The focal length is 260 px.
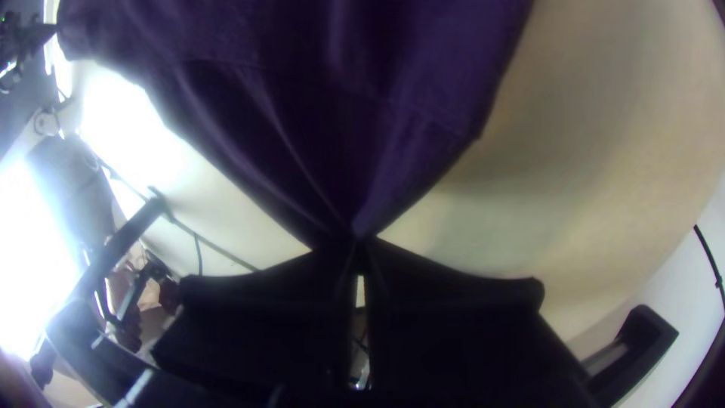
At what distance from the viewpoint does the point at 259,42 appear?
0.394 ft

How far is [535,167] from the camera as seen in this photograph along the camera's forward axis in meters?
0.123

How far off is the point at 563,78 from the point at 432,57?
6.9cm

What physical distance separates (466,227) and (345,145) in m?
0.095

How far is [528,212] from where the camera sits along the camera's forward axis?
0.459 ft

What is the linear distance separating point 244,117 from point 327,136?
0.055 metres

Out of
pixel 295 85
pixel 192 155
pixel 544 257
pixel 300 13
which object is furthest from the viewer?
pixel 192 155

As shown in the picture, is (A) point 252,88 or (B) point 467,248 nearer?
(A) point 252,88

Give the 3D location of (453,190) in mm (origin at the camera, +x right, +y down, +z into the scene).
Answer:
(53, 10, 146)

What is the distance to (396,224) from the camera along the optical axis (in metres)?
0.172

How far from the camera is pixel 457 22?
9.1 cm

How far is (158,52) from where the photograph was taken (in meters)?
0.133

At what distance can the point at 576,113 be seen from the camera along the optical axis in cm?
10.0

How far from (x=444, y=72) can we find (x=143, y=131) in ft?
0.948

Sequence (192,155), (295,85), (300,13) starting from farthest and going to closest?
(192,155) > (295,85) > (300,13)

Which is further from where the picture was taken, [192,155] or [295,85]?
[192,155]

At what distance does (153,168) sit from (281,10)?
0.253 m

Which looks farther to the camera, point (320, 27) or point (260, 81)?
point (260, 81)

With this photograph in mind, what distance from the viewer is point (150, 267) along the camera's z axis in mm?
490

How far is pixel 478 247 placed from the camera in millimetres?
166

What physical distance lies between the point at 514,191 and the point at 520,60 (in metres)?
0.076

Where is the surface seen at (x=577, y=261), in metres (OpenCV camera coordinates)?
(0.175, 0.072, 0.149)

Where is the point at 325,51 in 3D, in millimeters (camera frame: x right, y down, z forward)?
(-18, -59, 116)
